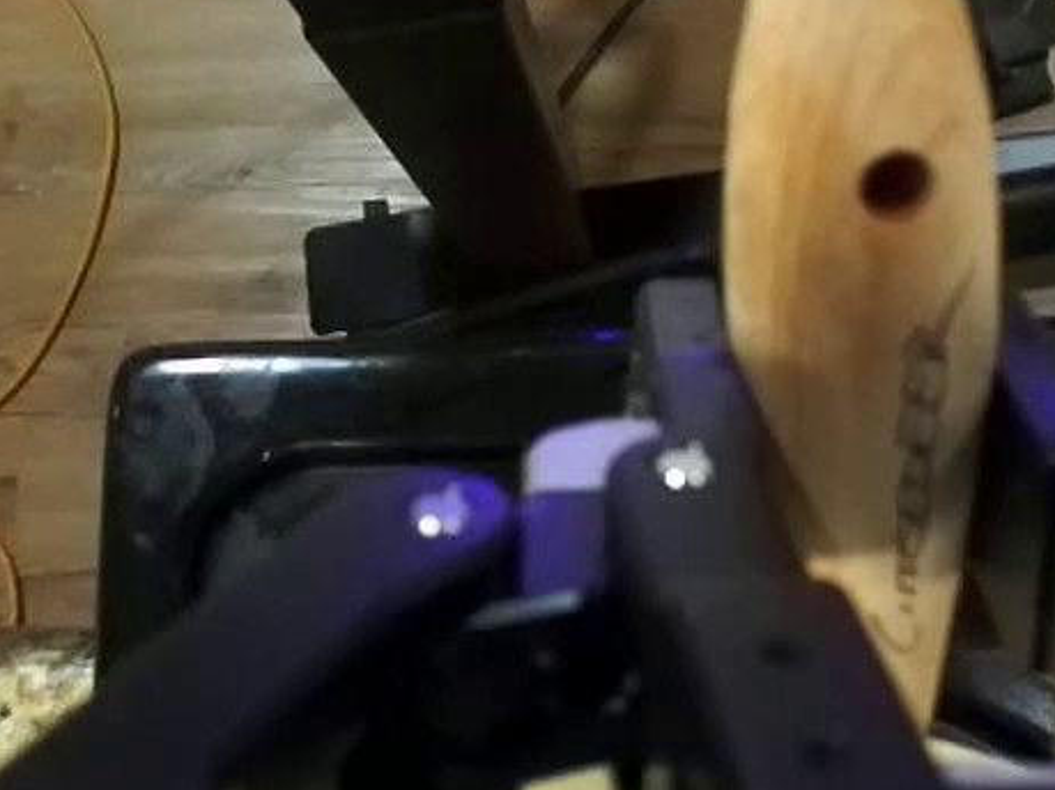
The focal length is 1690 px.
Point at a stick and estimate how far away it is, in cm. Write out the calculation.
Location: (865, 111)
Edges: (722, 300), (1000, 300)
Size in pixels = 1000 - 722 = 278 px
True size ≈ 2.4 cm
Distance = focal length × true size / size in pixels = 1690 × 2.4 / 278 = 14.6 cm
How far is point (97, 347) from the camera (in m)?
1.312
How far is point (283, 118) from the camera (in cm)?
133.8
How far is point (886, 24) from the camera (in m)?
0.136
